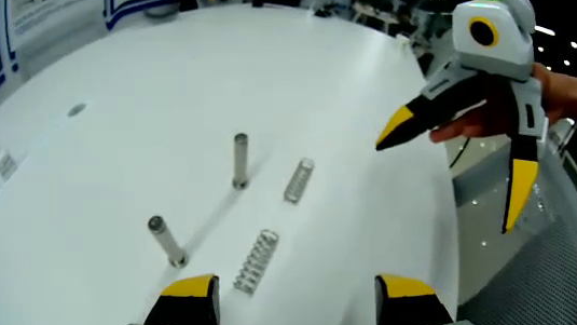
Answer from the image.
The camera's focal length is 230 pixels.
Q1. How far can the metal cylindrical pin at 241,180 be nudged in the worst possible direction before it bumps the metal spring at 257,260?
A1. 0.051 m

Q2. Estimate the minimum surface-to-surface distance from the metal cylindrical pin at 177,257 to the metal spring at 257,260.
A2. 0.040 m

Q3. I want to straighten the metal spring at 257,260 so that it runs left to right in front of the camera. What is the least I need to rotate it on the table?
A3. 69 degrees

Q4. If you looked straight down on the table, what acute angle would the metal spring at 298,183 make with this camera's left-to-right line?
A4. 69 degrees

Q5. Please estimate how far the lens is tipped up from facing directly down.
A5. 46 degrees

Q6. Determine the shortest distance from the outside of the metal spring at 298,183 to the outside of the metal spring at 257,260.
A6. 0.038 m

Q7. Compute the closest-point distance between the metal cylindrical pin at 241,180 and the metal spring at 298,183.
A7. 0.036 m

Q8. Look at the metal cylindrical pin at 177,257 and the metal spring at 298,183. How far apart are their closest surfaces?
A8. 0.101 m

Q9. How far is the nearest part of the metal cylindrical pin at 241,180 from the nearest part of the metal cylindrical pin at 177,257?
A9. 0.079 m

